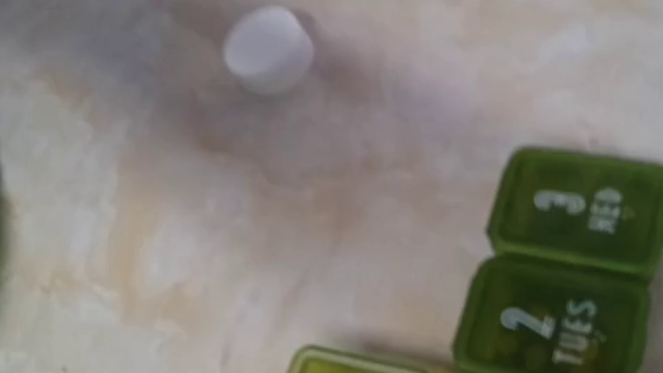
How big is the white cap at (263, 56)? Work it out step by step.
Real span: about 2.7 cm
Edge pixels: (241, 79), (297, 23)
Span in pixels = sqrt((297 - 241)^2 + (79 - 23)^2) = 79 px
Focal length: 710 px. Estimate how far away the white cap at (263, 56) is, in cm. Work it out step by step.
Depth = focal length * real span / span in pixels = 710 * 2.7 / 79 = 24.3 cm
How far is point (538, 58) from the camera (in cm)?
21.0
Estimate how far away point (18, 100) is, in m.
0.292
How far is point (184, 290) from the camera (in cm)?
22.1
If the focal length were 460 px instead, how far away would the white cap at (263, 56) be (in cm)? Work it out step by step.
Depth = focal length * real span / span in pixels = 460 * 2.7 / 79 = 15.7 cm
